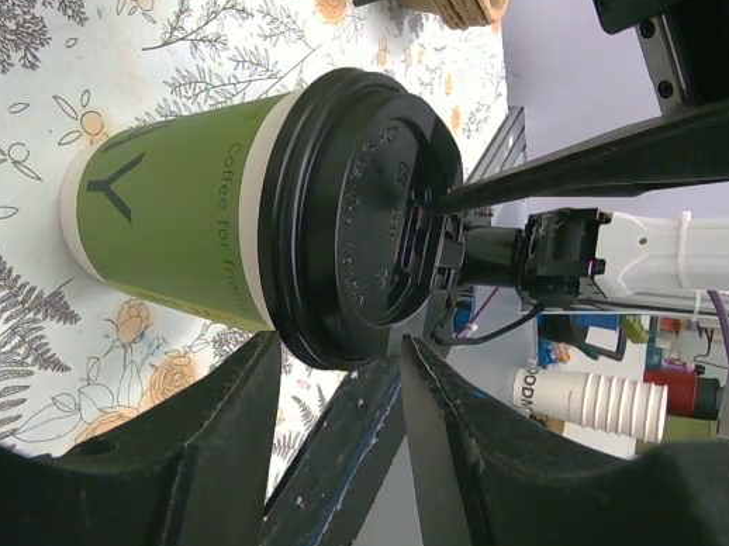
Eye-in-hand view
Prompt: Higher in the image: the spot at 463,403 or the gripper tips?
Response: the gripper tips

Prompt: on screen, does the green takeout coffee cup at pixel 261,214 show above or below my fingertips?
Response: above

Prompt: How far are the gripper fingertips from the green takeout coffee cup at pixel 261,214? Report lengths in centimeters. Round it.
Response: 4 cm

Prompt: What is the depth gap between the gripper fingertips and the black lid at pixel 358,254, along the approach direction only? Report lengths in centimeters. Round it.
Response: 2 cm

